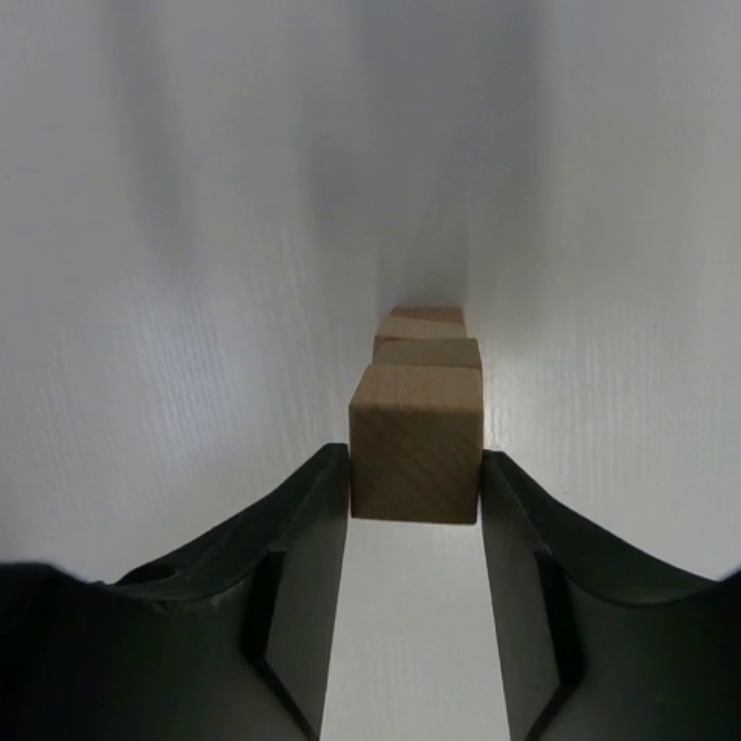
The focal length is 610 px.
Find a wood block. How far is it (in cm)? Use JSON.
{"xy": [417, 417], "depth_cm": 13.7}
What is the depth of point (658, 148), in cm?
22.3
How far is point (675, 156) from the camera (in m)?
0.224
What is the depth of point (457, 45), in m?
0.216
